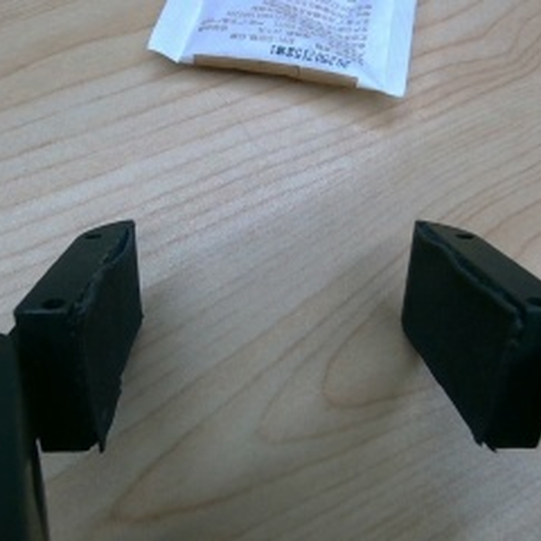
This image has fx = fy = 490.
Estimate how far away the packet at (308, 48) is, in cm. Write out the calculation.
Real size ≈ 7.0 cm
Edges: (149, 48), (411, 48)
Size in pixels = 411 - 149 = 262 px
Depth = focal length * real size / size in pixels = 490 * 7.0 / 262 = 13.1 cm
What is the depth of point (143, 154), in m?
0.123
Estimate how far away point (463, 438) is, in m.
0.099
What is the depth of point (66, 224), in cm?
11.5
